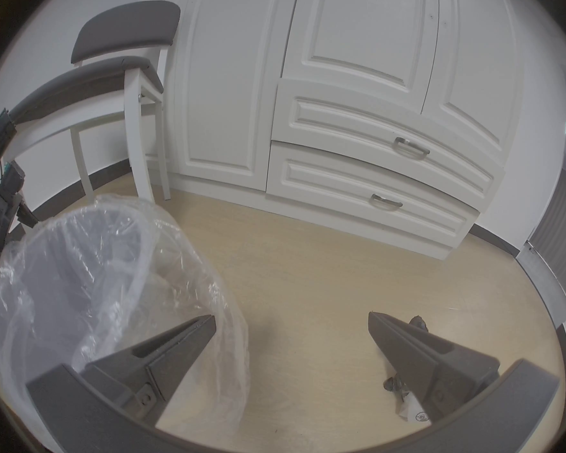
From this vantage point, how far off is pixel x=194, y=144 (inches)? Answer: approx. 21.5 in
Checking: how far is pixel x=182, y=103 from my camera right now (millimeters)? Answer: approx. 463 mm
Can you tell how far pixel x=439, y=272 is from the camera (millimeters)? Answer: approx. 472 mm
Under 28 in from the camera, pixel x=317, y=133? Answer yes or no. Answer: yes
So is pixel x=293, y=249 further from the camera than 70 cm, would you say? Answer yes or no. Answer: no
